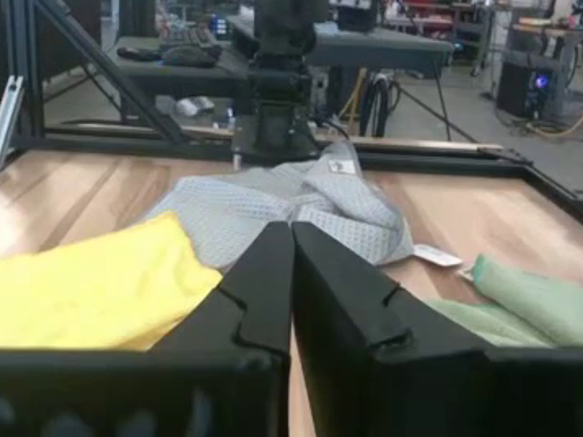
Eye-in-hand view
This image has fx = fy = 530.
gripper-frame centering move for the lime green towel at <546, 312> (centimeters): 22.8 right / 20.6 down
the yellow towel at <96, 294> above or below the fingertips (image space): below
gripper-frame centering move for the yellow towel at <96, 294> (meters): 0.126 left / 0.202 down
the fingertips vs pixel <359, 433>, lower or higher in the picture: higher
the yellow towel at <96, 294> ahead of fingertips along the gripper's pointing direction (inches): 10.3
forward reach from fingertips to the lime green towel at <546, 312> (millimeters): 243
